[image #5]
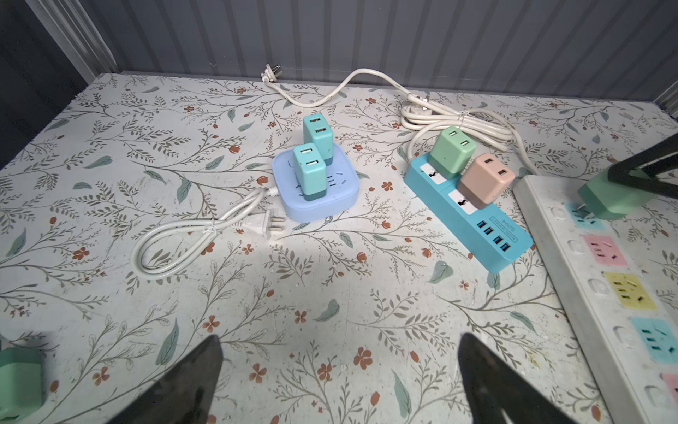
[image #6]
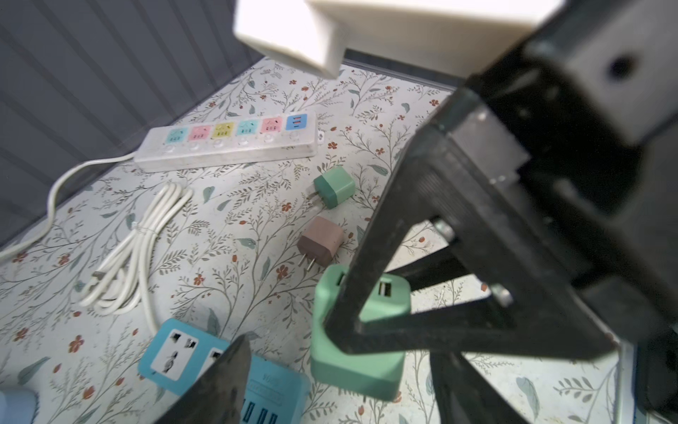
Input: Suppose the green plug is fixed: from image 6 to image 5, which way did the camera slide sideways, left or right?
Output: Left.
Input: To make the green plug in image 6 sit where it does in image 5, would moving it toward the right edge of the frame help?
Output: Yes.
